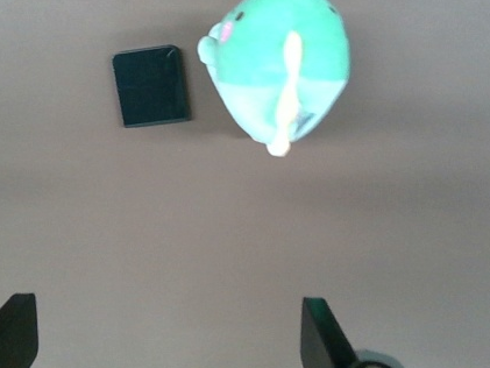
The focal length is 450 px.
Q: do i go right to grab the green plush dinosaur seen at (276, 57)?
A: Yes.
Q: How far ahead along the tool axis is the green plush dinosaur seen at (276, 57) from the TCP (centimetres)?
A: 16.5
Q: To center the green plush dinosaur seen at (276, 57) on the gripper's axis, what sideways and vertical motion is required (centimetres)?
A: right 6.4 and up 10.2
